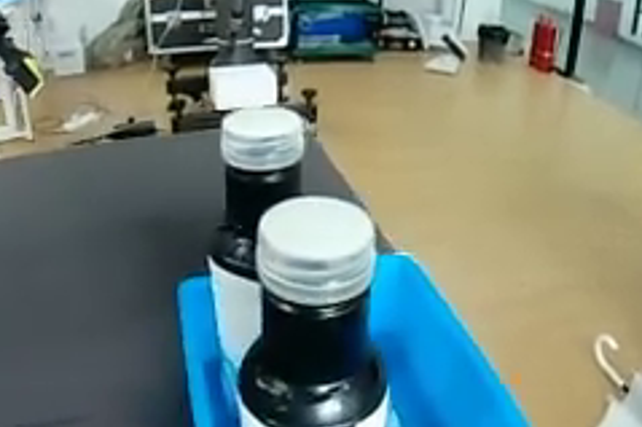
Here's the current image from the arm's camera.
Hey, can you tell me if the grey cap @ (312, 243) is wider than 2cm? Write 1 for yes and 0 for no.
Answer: 1
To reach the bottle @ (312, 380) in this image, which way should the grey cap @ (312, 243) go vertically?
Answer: down
